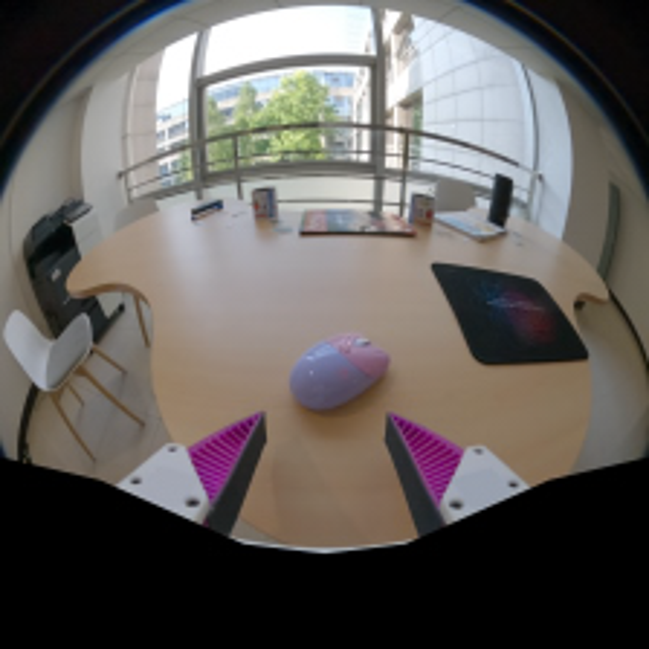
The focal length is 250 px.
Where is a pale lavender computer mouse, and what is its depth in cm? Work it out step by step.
Pixel: (340, 372)
Edges: (294, 393), (380, 350)
Span in pixels = √((380 − 294)² + (393 − 350)²) = 96 px
Real span ≈ 8.8 cm
Depth = focal length × real span ÷ span in pixels = 250 × 8.8 ÷ 96 = 22.9 cm
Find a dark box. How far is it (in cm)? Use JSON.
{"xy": [265, 204], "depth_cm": 63.1}
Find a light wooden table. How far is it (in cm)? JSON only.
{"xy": [262, 291], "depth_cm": 36.8}
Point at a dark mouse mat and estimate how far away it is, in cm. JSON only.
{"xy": [511, 311], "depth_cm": 32.9}
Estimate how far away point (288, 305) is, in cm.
33.9
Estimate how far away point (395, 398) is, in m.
0.23
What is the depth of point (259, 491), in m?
0.16
